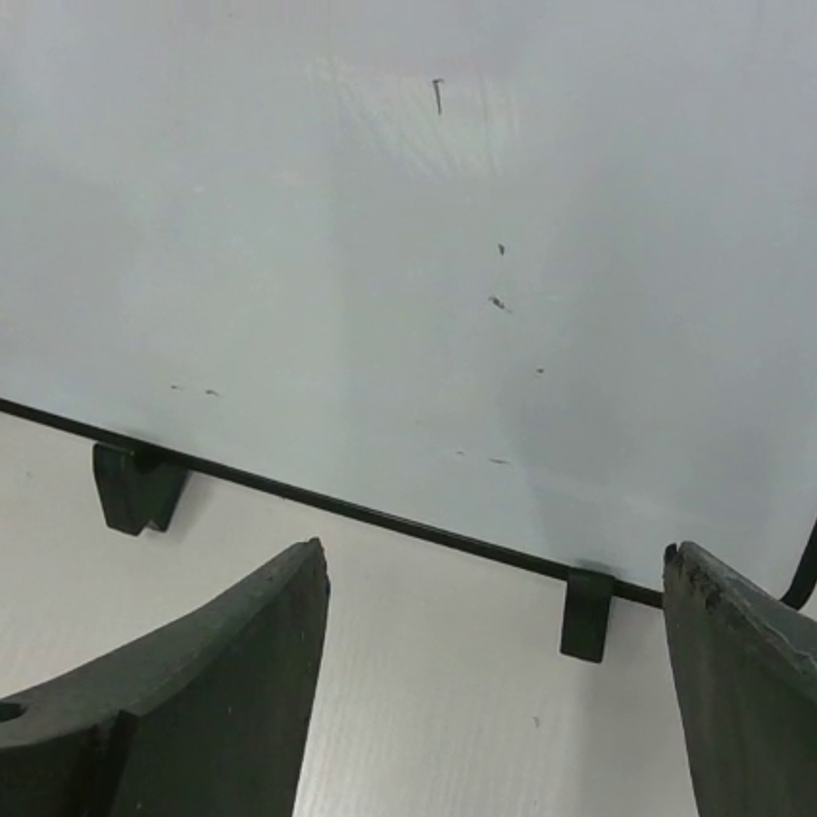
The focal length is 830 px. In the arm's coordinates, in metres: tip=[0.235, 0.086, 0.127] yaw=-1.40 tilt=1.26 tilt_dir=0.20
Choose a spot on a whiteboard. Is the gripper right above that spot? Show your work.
Whiteboard: at (446, 258)
Spot straight below the gripper: (531, 655)
Error right in the image ≈ -0.014 m
Error up in the image ≈ 0.078 m
Image right, in the arm's axes = (cos(yaw), sin(yaw)) = (cos(-1.40), sin(-1.40)) = (0.170, -0.985)
Image up, in the arm's axes = (-sin(yaw), cos(yaw)) = (0.985, 0.170)
Move = error right · image right + error up · image up = -0.014 · (0.170, -0.985) + 0.078 · (0.985, 0.170) = (0.074, 0.027) m
Goal = tip + move = (0.235, 0.086) + (0.074, 0.027) = (0.309, 0.113) m
Length of the move = √(0.074² + 0.027²) = 0.079 m
Lined up (within 0.02 m)? 0.079 ≥ 0.02, so no
